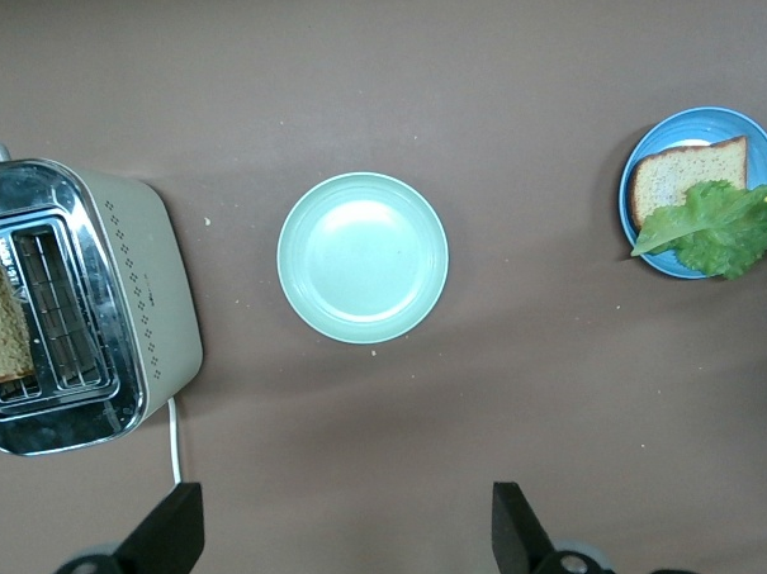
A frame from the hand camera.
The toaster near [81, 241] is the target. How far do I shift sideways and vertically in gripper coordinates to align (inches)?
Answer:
In gripper coordinates, pointing the fingers straight at the toaster near [81, 241] calls for a shift of 9.3 inches left and 3.7 inches up.
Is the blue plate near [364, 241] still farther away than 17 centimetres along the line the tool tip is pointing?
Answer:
Yes.
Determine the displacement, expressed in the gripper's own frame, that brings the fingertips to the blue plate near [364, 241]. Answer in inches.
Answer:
Go 0.4 inches left, 4.1 inches up and 17.0 inches forward.
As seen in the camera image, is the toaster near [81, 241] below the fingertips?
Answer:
No.
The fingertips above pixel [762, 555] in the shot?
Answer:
Yes.
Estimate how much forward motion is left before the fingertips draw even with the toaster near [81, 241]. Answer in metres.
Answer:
Around 0.246 metres to go.
